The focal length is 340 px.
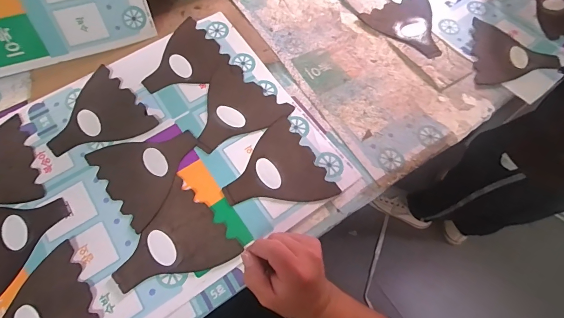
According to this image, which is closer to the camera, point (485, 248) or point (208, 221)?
point (208, 221)

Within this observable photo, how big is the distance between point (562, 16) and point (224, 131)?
0.692m

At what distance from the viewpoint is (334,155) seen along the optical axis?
1.701ft

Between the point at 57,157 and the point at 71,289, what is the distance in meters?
0.195

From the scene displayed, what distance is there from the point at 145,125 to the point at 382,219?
3.280 ft

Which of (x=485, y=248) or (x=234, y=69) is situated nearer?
(x=234, y=69)

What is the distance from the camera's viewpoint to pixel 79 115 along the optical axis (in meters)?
0.512

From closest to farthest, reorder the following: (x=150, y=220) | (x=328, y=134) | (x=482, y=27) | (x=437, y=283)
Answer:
(x=150, y=220) < (x=328, y=134) < (x=482, y=27) < (x=437, y=283)

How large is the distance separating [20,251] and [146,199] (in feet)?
0.560

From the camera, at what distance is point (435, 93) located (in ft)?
1.932

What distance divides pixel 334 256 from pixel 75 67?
0.994 m

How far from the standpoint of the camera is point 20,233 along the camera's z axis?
43.4cm

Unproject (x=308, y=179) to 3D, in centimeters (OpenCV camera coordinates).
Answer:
(3.6, 2.9, 49.6)

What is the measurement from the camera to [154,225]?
453mm

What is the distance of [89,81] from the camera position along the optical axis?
0.535 metres

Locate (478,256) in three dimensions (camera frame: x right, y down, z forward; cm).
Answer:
(67.0, 33.4, 124.1)

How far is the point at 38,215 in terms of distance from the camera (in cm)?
44.8

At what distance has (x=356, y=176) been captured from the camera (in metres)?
0.506

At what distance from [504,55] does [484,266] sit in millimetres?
844

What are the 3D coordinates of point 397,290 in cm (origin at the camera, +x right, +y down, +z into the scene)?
(38.5, 43.8, 119.5)

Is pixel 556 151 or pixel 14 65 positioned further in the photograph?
pixel 556 151

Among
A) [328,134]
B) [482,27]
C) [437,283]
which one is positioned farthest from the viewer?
[437,283]

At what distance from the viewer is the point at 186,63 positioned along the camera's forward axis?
0.560 metres
